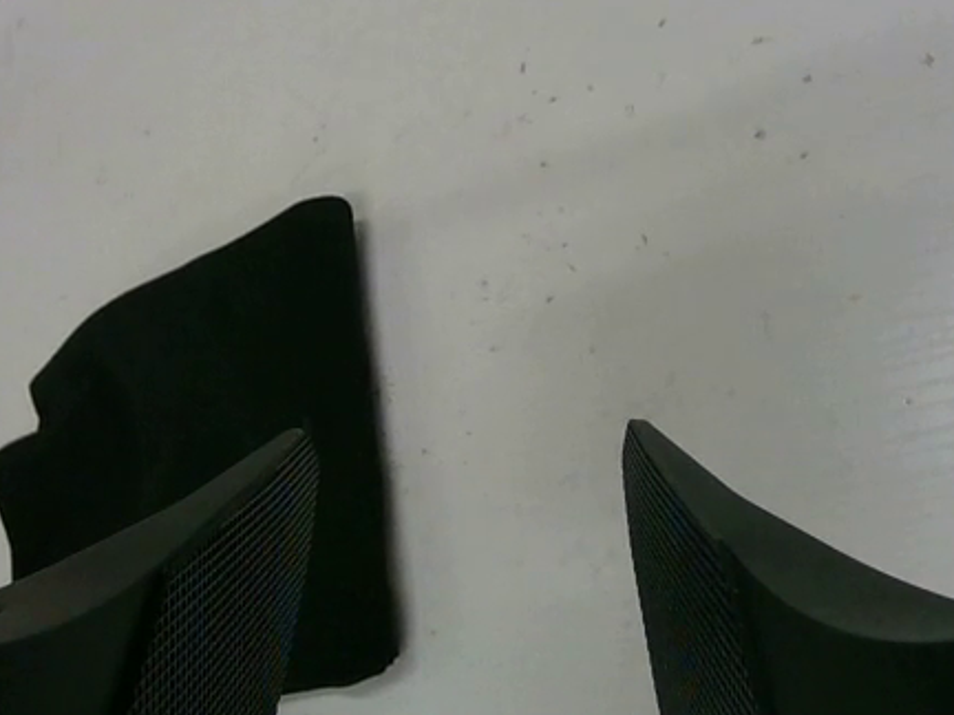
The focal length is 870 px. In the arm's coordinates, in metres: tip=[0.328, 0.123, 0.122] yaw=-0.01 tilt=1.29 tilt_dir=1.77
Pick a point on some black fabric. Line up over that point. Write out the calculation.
Black fabric: at (239, 347)
Where the gripper would land: (712, 512)
Error right in the image ≈ -0.187 m
Error up in the image ≈ 0.083 m
Image right, in the arm's axes = (cos(yaw), sin(yaw)) = (cos(-0.01), sin(-0.01)) = (1.000, -0.010)
Image up, in the arm's axes = (-sin(yaw), cos(yaw)) = (0.010, 1.000)
Move = error right · image right + error up · image up = -0.187 · (1.000, -0.010) + 0.083 · (0.010, 1.000) = (-0.186, 0.085) m
Goal = tip + move = (0.328, 0.123) + (-0.186, 0.085) = (0.142, 0.208) m
Distance to move = √((-0.186)² + 0.085²) = 0.205 m
Lined up before the move (within 0.02 m)? 0.205 ≥ 0.02, so no
